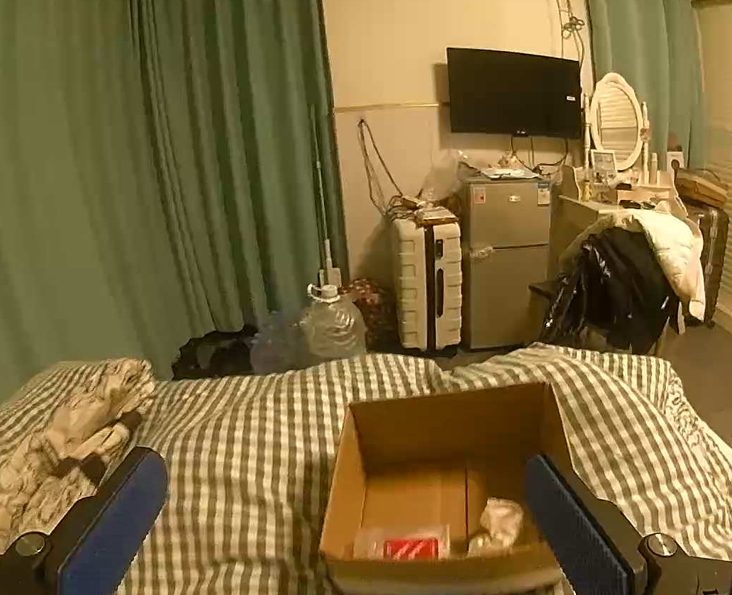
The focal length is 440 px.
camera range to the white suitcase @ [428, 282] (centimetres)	189
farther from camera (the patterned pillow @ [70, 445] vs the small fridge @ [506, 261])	small fridge
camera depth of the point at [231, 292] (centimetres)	235
